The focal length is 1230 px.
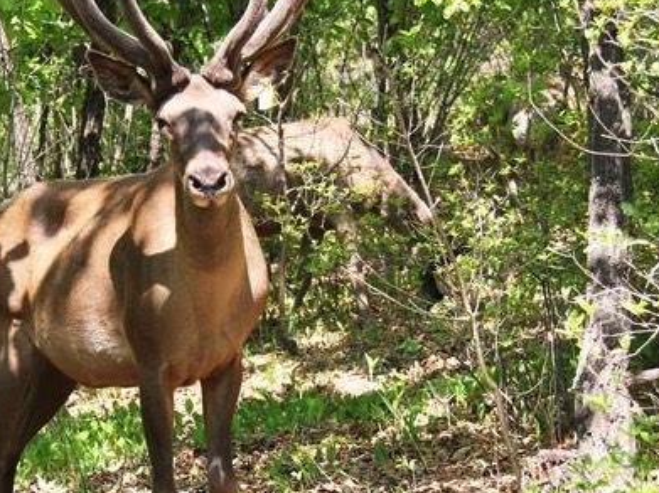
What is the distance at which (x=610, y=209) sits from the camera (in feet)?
22.8

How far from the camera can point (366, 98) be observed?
11654mm

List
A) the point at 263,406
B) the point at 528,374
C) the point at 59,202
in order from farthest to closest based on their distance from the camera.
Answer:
the point at 263,406, the point at 528,374, the point at 59,202

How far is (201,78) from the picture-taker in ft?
18.8

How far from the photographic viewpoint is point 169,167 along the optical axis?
6.14 meters

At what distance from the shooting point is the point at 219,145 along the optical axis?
5.41m

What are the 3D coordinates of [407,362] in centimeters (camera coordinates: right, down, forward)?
(67, 102, 1083)

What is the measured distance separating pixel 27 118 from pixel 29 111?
50 cm

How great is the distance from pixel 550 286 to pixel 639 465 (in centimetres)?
307

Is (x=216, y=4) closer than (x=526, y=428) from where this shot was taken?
No

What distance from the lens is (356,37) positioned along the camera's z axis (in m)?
13.0

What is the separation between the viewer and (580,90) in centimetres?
940

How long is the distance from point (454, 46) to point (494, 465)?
4312 millimetres

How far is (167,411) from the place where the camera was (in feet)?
19.3

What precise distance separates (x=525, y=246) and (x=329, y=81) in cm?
1031

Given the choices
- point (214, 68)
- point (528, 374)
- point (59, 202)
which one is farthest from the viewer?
point (528, 374)

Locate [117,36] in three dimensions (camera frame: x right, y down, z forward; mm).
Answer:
(-1001, -995, 5760)

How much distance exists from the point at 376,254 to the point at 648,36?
3477mm

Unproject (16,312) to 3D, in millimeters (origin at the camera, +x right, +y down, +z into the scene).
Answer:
(-1759, 369, 6800)

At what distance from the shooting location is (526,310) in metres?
8.16

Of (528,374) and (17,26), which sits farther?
(17,26)

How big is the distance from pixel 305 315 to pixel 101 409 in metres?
2.89
